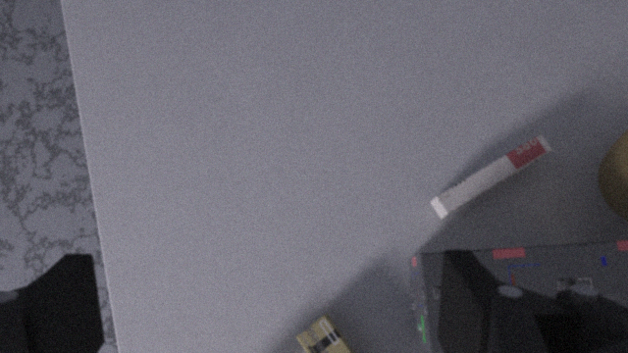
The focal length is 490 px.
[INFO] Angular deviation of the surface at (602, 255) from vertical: 90°
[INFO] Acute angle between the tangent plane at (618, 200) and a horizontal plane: 81°
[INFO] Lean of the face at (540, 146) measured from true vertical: 90°
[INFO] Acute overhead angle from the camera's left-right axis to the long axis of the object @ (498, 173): 30°
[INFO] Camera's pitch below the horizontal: 76°
